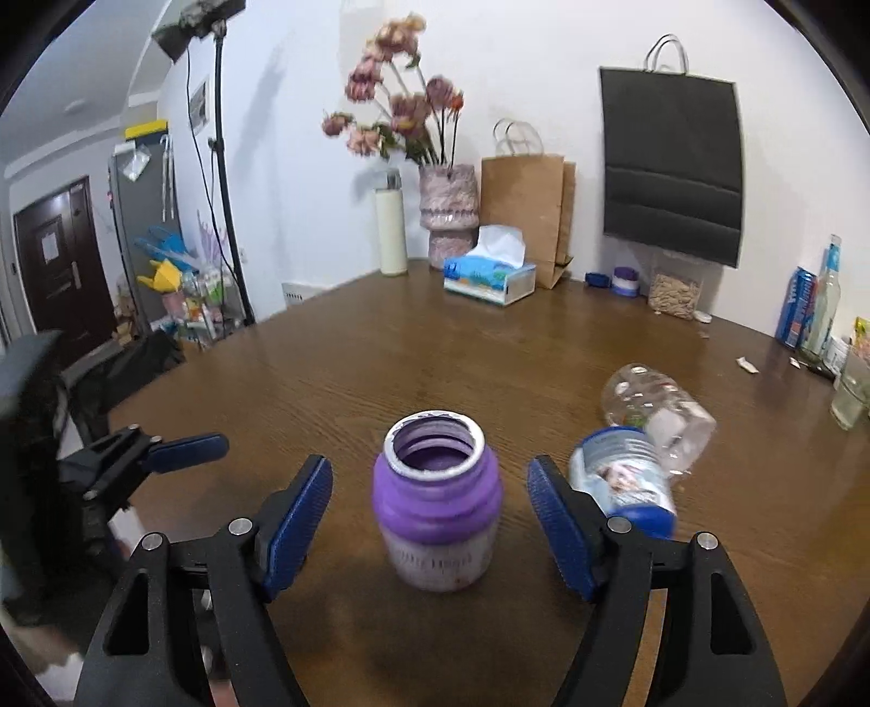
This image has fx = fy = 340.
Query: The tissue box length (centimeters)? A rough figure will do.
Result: 16 centimetres.
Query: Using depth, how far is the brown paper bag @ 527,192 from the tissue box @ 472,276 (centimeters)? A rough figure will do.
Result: 22 centimetres.
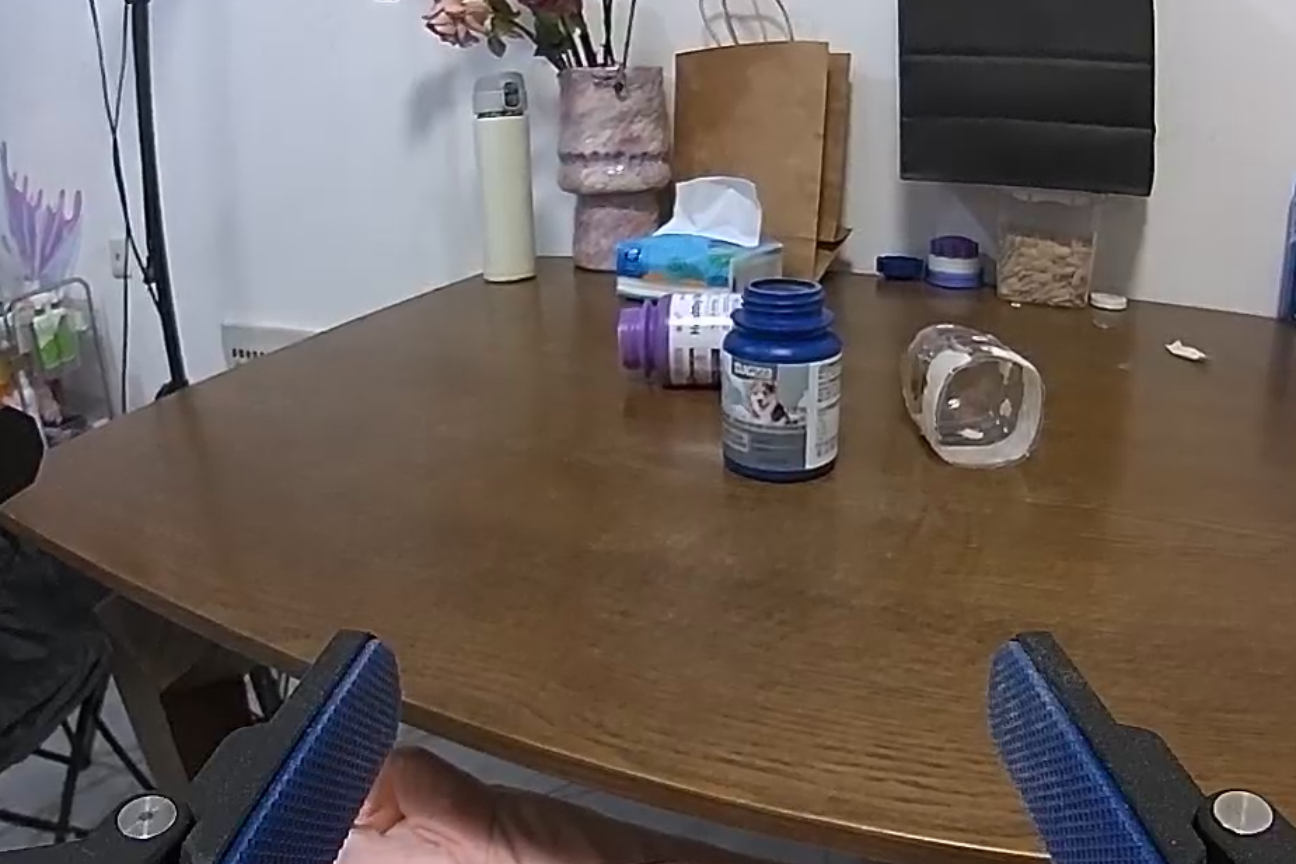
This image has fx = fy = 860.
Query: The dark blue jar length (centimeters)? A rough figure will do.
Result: 10 centimetres.
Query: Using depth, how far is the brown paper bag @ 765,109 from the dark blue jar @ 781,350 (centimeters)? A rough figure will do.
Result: 54 centimetres.
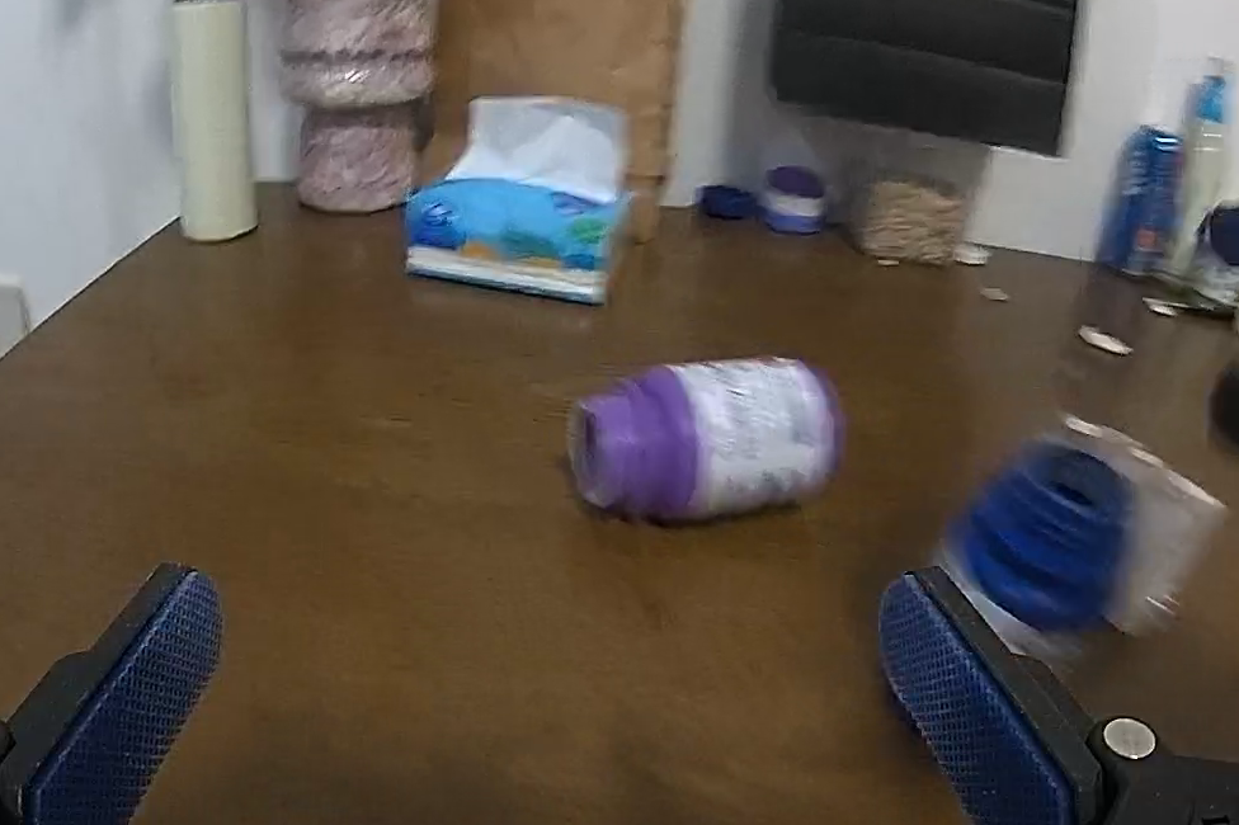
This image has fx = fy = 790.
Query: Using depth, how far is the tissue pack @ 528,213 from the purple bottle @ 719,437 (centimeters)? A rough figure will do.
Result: 25 centimetres.
